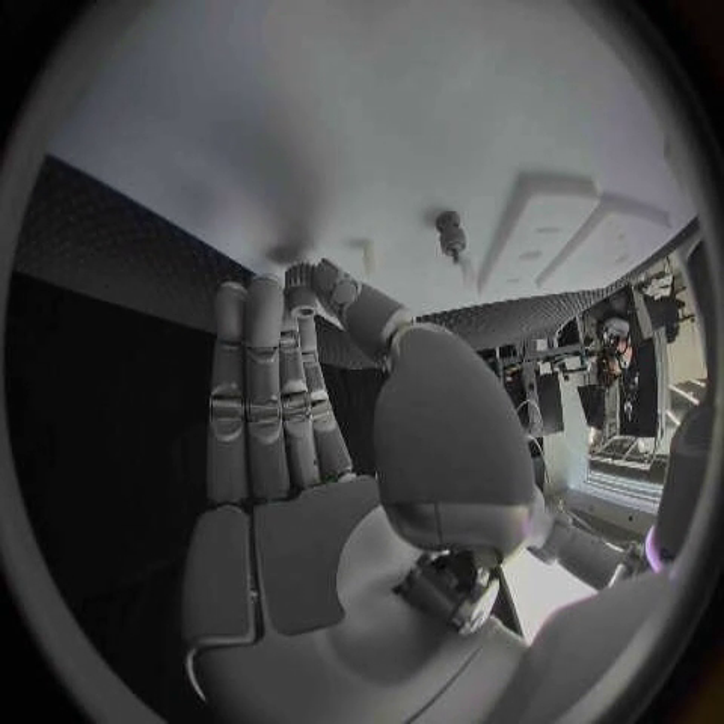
(1) Depth to the spot at (234, 183), please. In centimetres, please.
Solution: It's about 6.5 cm away.
(2) depth check: the spot at (418, 248) beyond the spot at (457, 157)? Answer yes or no.
Solution: Yes.
(3) Quick one: depth of the spot at (518, 223)? In centimetres, please.
Solution: 8.3 cm or so.
